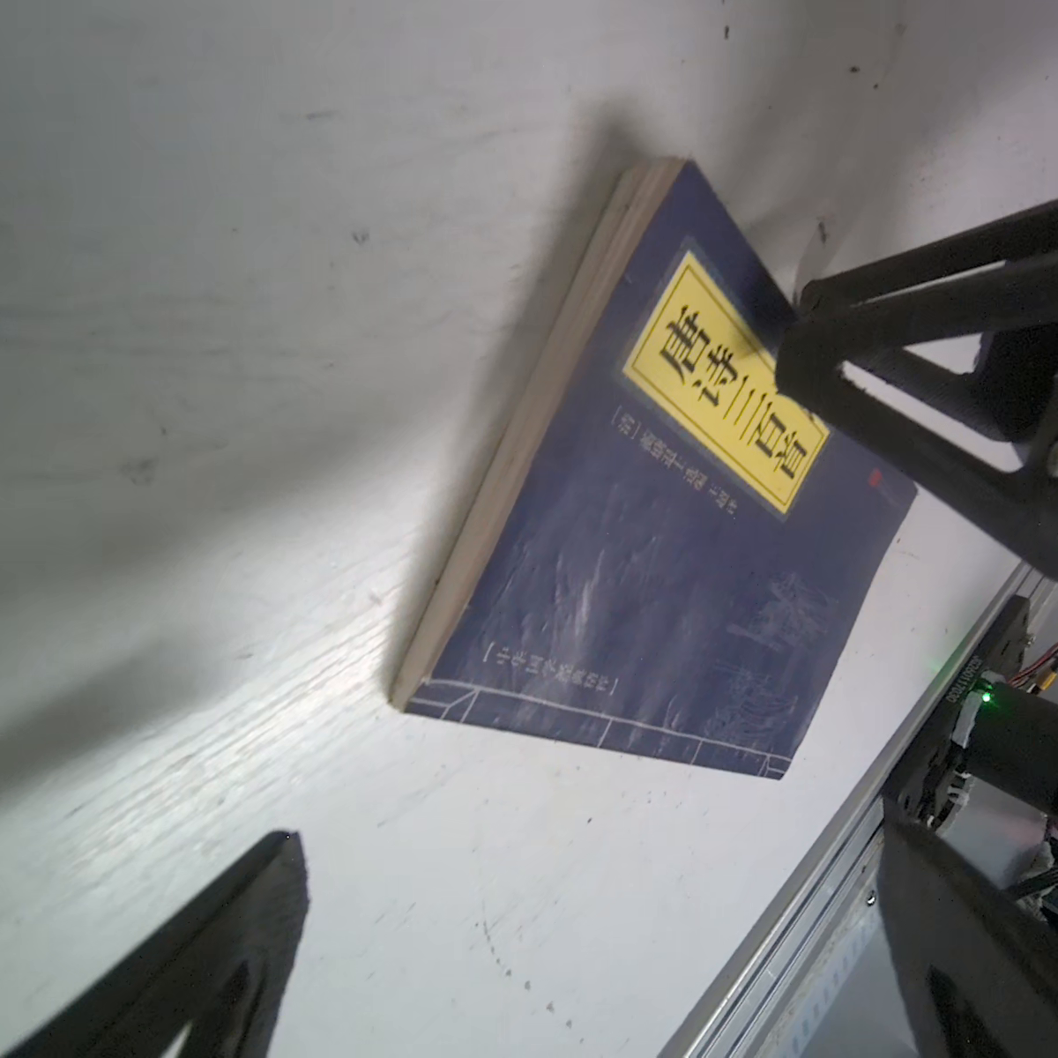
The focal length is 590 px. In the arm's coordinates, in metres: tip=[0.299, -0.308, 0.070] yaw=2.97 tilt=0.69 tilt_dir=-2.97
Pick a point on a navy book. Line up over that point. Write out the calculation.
Navy book: at (653, 582)
Where the gripper would land: (445, 712)
Gap right in the image ≈ 0.062 m
Gap up in the image ≈ 0.017 m
Image right, in the arm's axes = (cos(yaw), sin(yaw)) = (cos(2.97), sin(2.97)) = (-0.985, 0.171)
Image up, in the arm's axes = (-sin(yaw), cos(yaw)) = (-0.171, -0.985)
Move = gap right × image right + gap up × image up = 0.062 × (-0.985, 0.171) + 0.017 × (-0.171, -0.985) = (-0.064, -0.006) m
Target = tip + move = (0.299, -0.308) + (-0.064, -0.006) = (0.235, -0.314) m
Length of the move = √((-0.064)² + (-0.006)²) = 0.064 m
Lined up already (within 0.02 m)? 0.064 ≥ 0.02, so no
